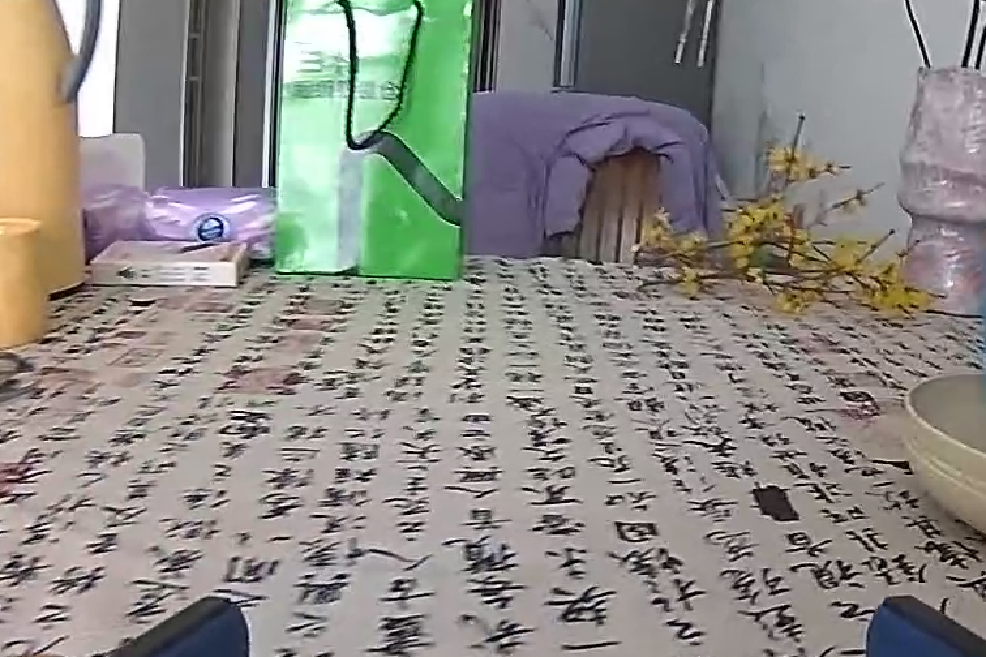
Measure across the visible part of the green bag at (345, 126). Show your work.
Real size ~ 17.2 cm
Opposite edges: (278, 124), (467, 132)
Apparent size = sqrt((467 - 278)**2 + (132 - 124)**2) = 189 px
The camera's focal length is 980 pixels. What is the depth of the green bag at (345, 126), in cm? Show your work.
Depth = focal length * real size / apparent size = 980 * 17.2 / 189 = 89.2 cm
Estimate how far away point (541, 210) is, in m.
1.518
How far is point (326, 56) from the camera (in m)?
0.823
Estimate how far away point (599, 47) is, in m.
3.336
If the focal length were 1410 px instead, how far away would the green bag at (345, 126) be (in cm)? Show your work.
Depth = focal length * real size / apparent size = 1410 * 17.2 / 189 = 128.3 cm
